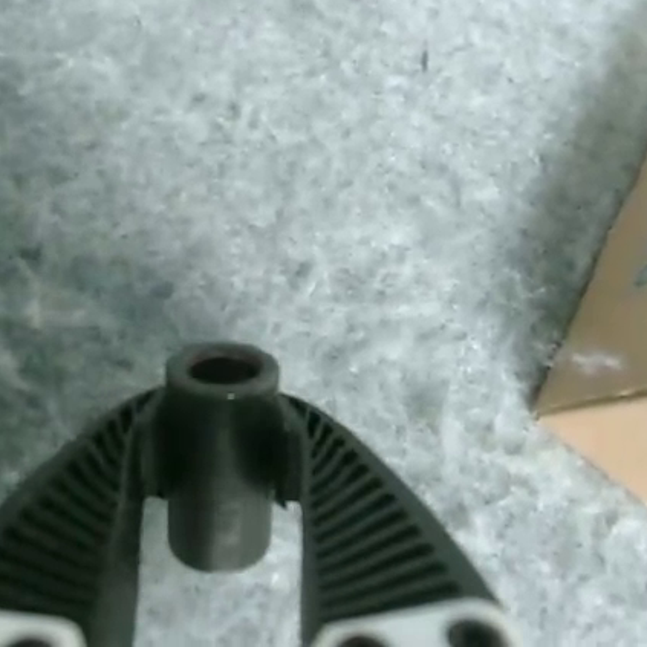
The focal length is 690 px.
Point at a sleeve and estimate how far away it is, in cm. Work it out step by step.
Position in the image: (219, 481)
Endpoints: (222, 343), (222, 571)
Span in pixels = 571 - 343 = 228 px
Actual span ≈ 3.9 cm
Distance = focal length * actual span / span in pixels = 690 * 3.9 / 228 = 11.8 cm
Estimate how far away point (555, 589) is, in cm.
16.2
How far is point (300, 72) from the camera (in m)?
0.188
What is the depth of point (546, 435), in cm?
17.4
